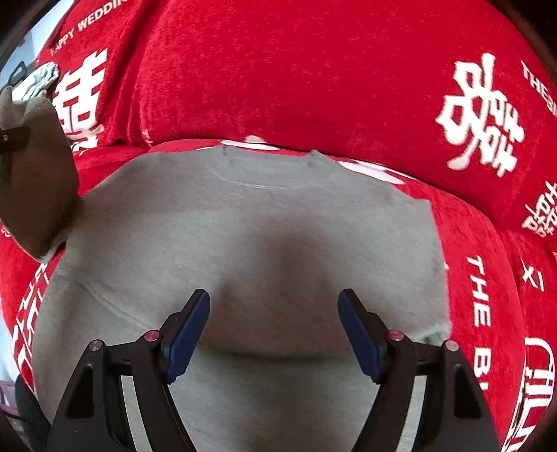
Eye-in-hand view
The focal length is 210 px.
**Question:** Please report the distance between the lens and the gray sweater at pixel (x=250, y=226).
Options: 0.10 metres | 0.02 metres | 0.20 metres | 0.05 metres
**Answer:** 0.20 metres

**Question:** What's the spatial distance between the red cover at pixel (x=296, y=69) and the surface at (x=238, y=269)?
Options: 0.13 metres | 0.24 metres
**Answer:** 0.24 metres

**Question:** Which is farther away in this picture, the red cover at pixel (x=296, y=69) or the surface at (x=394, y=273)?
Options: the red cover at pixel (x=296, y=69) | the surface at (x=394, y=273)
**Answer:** the red cover at pixel (x=296, y=69)

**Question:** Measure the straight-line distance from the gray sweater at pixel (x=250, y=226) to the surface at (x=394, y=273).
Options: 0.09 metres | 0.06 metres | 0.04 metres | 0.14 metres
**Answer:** 0.14 metres

